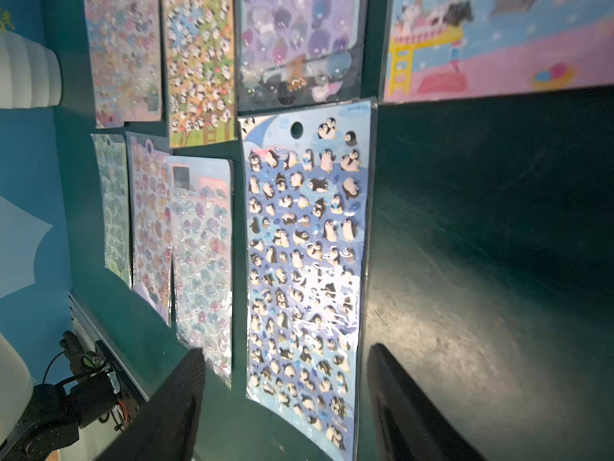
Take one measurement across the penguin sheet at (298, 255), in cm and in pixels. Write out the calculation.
Real size ~ 21.6 cm
Endpoints: (289, 421), (307, 109)
Size in pixels = sqrt((307 - 289)**2 + (421 - 109)**2) = 313 px
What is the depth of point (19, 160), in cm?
53.7
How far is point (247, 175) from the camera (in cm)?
19.8
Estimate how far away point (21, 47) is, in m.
0.406
